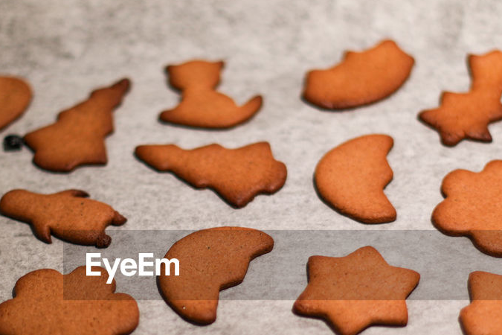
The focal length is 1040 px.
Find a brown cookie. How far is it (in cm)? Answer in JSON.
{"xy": [220, 168], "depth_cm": 51.1}
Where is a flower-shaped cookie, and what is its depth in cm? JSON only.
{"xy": [499, 208], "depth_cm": 49.0}
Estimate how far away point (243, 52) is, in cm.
57.3
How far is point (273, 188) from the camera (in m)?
0.505
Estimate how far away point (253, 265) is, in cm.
48.1
